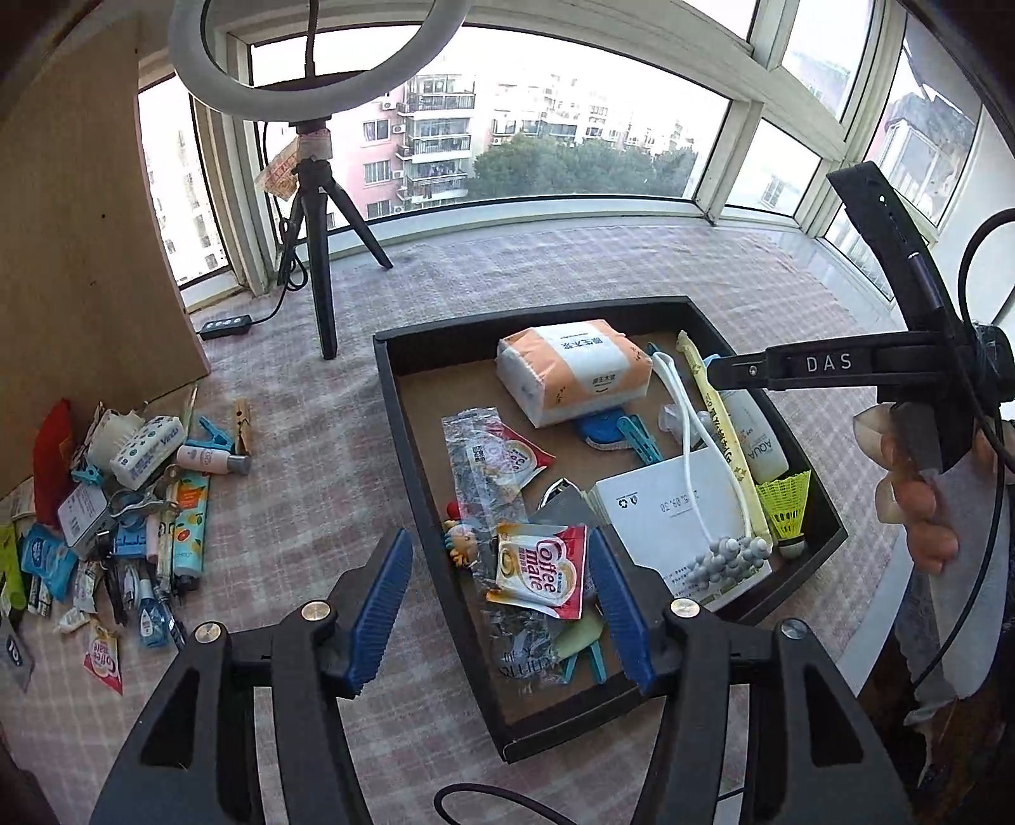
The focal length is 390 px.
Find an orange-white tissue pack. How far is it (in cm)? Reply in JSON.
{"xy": [571, 375], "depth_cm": 28.2}
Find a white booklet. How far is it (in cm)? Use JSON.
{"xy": [660, 514], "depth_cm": 25.3}
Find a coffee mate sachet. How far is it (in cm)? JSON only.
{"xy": [540, 568], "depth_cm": 22.9}
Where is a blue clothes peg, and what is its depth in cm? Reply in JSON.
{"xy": [637, 437], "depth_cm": 31.1}
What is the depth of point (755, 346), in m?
0.45
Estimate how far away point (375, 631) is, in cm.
7.9
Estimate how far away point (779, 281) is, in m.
0.61
